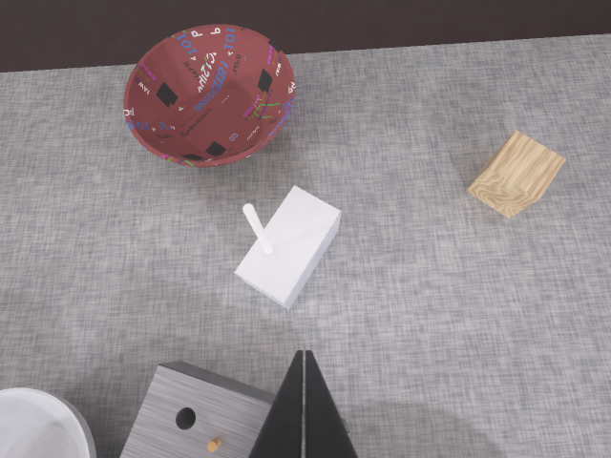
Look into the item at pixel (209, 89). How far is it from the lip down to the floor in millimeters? 33mm
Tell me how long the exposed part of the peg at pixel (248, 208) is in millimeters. 62mm
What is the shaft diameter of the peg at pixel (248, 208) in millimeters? 4mm
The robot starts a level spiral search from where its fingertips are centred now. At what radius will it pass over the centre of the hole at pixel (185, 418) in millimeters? 67mm
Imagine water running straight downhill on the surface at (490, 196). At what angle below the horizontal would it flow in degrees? 90 deg
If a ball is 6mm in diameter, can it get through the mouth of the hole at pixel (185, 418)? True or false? true
